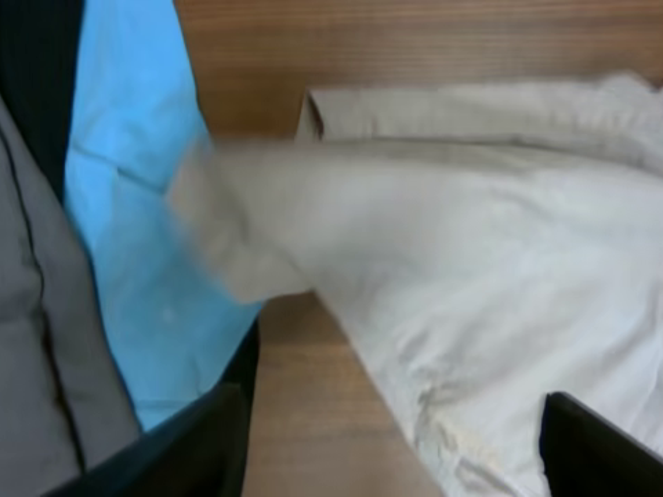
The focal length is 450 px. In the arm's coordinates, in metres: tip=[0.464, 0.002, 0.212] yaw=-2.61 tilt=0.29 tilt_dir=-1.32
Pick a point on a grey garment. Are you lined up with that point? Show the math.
Grey garment: pixel (32, 366)
Spot straight below the gripper: (368, 246)
Error right in the image ≈ -0.202 m
Error up in the image ≈ -0.067 m
Image right, in the arm's axes = (cos(yaw), sin(yaw)) = (cos(-2.61), sin(-2.61)) = (-0.862, -0.507)
Image up, in the arm's axes = (-sin(yaw), cos(yaw)) = (0.507, -0.862)
Move = error right × image right + error up × image up = -0.202 × (-0.862, -0.507) + (-0.067) × (0.507, -0.862) = (0.140, 0.160) m
New position = tip + move = (0.464, 0.002) + (0.140, 0.160) = (0.604, 0.162) m
Length of the move = √(0.140² + 0.160²) = 0.213 m
Lined up (within 0.02 m)? 0.213 ≥ 0.02, so no
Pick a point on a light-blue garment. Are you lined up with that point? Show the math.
Light-blue garment: pixel (177, 325)
Spot straight below the gripper: (368, 246)
Error right in the image ≈ -0.123 m
Error up in the image ≈ -0.049 m
Image right, in the arm's axes = (cos(yaw), sin(yaw)) = (cos(-2.61), sin(-2.61)) = (-0.862, -0.507)
Image up, in the arm's axes = (-sin(yaw), cos(yaw)) = (0.507, -0.862)
Move = error right × image right + error up × image up = -0.123 × (-0.862, -0.507) + (-0.049) × (0.507, -0.862) = (0.081, 0.105) m
New position = tip + move = (0.464, 0.002) + (0.081, 0.105) = (0.545, 0.107) m
Length of the move = √(0.081² + 0.105²) = 0.133 m
Lined up (within 0.02 m)? 0.133 ≥ 0.02, so no
